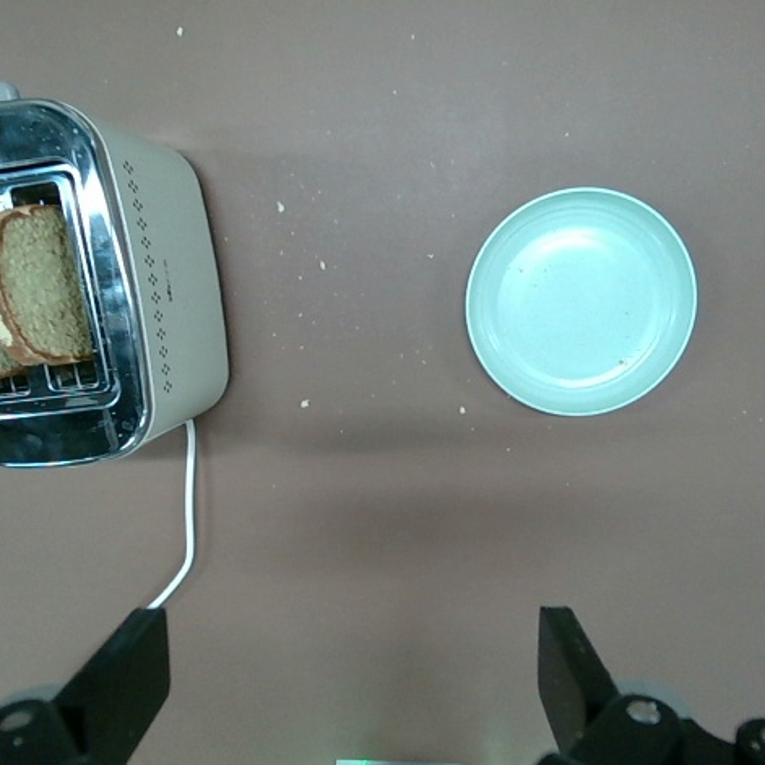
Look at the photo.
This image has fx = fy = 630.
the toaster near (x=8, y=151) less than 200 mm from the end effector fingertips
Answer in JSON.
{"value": false}
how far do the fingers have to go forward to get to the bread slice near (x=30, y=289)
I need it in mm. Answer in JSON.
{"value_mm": 245}
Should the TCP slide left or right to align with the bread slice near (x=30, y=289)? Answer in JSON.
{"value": "left"}
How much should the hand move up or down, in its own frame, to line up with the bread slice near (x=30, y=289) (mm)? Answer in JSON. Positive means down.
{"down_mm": -100}
